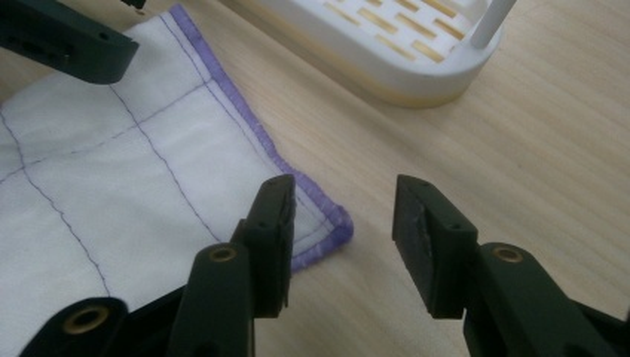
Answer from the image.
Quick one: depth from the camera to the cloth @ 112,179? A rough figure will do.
about 143 millimeters
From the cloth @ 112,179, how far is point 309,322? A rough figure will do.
about 105 millimeters
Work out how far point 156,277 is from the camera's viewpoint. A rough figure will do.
about 129 millimeters
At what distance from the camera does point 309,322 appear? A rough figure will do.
about 124 millimeters
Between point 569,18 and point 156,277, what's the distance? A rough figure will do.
about 241 millimeters
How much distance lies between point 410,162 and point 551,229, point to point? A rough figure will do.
about 65 millimeters
